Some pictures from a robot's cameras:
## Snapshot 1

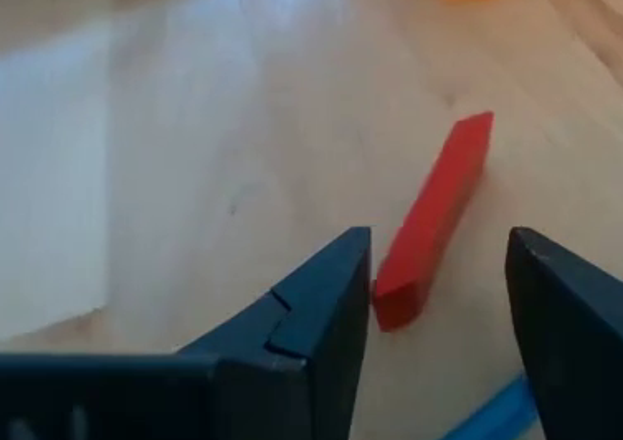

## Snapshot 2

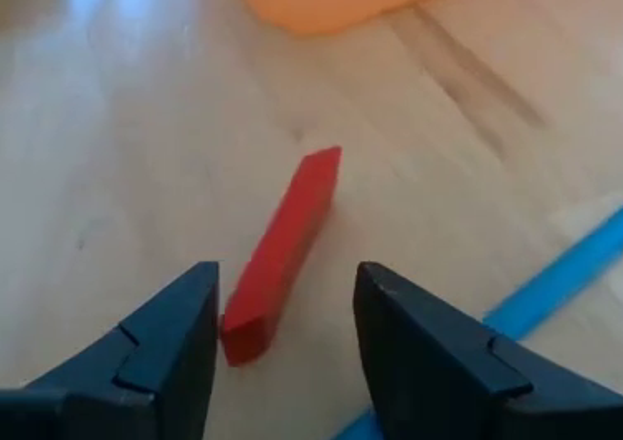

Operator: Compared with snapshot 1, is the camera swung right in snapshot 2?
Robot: yes
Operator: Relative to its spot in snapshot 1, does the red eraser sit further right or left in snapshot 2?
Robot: left
